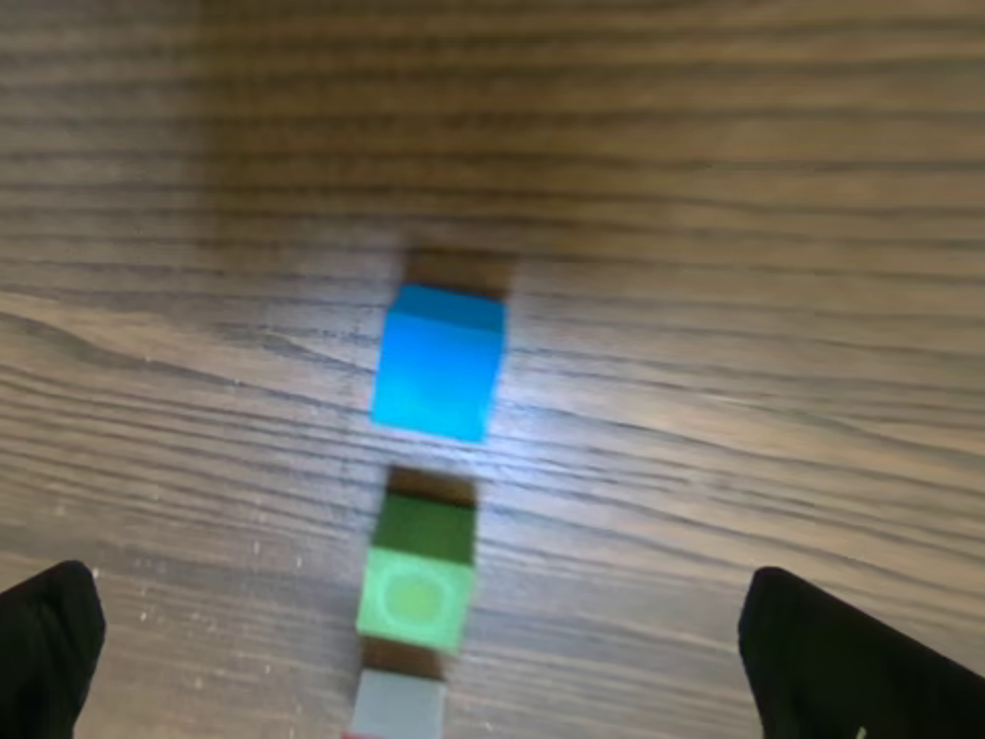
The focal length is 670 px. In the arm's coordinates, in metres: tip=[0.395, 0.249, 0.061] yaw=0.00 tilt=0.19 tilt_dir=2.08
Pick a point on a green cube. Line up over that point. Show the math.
Green cube: pixel (417, 586)
Going straight down, the gripper lands at: (444, 440)
Gap right in the picture ≈ -0.006 m
Gap up in the picture ≈ -0.039 m
Picture right, in the arm's axes = (cos(yaw), sin(yaw)) = (cos(0.00), sin(0.00)) = (1.000, 0.000)
Picture up, in the arm's axes = (-sin(yaw), cos(yaw)) = (0.000, 1.000)
Move = gap right · picture right + gap up · picture up = -0.006 · (1.000, 0.000) + (-0.039) · (0.000, 1.000) = (-0.006, -0.039) m
New position = tip + move = (0.395, 0.249) + (-0.006, -0.039) = (0.389, 0.210) m
Length of the move = √((-0.006)² + (-0.039)²) = 0.039 m
Lined up to begin with (within 0.02 m)? 0.039 ≥ 0.02, so no
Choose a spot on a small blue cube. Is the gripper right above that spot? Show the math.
Small blue cube: pixel (442, 347)
Going straight down, the gripper lands at: (444, 440)
Gap right in the picture ≈ -0.001 m
Gap up in the picture ≈ 0.020 m
Picture right, in the arm's axes = (cos(yaw), sin(yaw)) = (cos(0.00), sin(0.00)) = (1.000, 0.000)
Picture up, in the arm's axes = (-sin(yaw), cos(yaw)) = (0.000, 1.000)
Move = gap right · picture right + gap up · picture up = -0.001 · (1.000, 0.000) + 0.020 · (0.000, 1.000) = (-0.001, 0.020) m
New position = tip + move = (0.395, 0.249) + (-0.001, 0.020) = (0.394, 0.269) m
Length of the move = √((-0.001)² + 0.020²) = 0.02002 m
Lined up (within 0.02 m)? 0.02002 ≥ 0.02, so no
